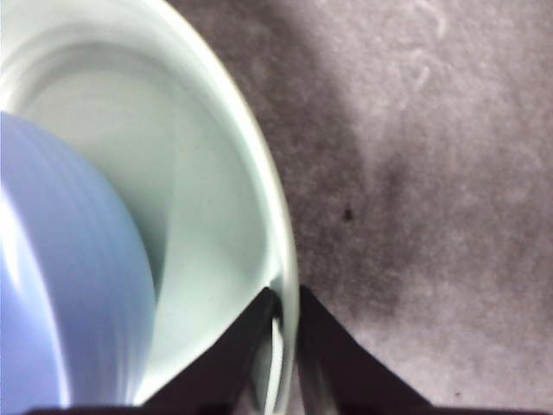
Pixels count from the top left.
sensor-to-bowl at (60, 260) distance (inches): 3
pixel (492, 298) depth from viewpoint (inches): 4
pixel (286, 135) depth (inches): 5
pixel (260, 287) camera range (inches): 5
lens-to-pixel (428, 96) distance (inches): 4
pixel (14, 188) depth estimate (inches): 3
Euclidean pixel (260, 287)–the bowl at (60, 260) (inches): 2
